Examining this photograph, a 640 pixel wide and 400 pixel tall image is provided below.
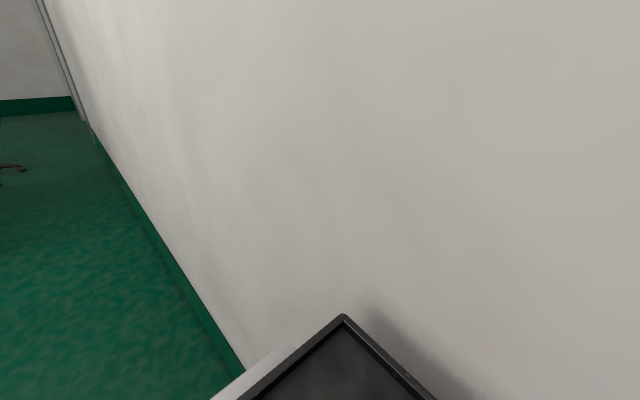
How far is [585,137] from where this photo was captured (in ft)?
0.47

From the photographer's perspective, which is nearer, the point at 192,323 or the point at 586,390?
the point at 586,390

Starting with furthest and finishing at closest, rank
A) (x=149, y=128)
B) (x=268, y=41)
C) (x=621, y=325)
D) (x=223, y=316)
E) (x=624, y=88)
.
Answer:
1. (x=223, y=316)
2. (x=149, y=128)
3. (x=268, y=41)
4. (x=621, y=325)
5. (x=624, y=88)

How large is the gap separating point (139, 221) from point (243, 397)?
2.05 metres

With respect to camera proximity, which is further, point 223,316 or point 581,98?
point 223,316

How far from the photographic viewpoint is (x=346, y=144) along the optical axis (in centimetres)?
27.0

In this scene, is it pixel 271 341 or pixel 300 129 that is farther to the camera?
pixel 271 341

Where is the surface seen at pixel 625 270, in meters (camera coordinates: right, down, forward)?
(0.167, 0.039, 0.148)

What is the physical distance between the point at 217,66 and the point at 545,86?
412 mm

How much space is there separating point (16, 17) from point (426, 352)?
5109mm

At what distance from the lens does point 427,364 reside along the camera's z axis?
0.28 meters

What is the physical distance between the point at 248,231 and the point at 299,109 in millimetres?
303

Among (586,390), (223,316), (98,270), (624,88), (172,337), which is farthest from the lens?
(98,270)

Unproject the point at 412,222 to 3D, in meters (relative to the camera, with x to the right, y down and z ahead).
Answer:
(0.082, 0.020, 0.241)

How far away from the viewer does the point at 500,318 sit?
20.9 cm

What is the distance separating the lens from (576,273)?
0.17 m

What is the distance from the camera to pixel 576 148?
14.7 cm

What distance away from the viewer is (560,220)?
162 millimetres

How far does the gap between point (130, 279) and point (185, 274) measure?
0.45 meters

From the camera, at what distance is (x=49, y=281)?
4.667 feet

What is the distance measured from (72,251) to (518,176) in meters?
2.17

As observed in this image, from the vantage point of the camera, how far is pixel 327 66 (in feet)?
0.84

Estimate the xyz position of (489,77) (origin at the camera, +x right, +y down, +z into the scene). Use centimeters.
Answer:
(10.4, -7.5, 16.6)
